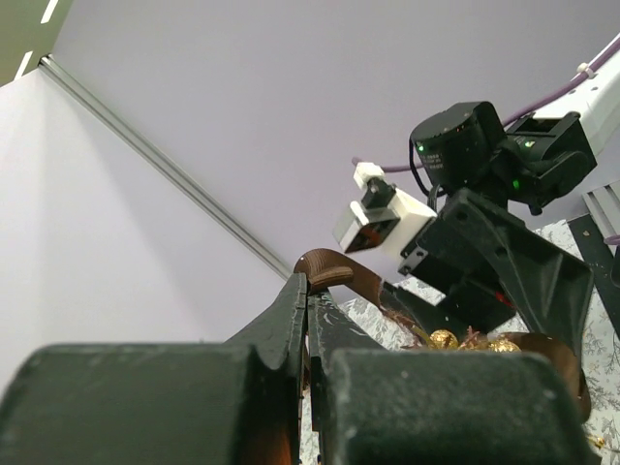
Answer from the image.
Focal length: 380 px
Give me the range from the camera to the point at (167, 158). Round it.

37 inches

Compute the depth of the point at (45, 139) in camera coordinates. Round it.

30 inches

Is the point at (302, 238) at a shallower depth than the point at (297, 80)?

no

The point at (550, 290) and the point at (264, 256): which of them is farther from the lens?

the point at (264, 256)

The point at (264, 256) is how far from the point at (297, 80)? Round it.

20 inches

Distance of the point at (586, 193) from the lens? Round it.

31 inches

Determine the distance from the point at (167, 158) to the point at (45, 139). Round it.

10 inches

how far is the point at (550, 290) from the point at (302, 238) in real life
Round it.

32 inches

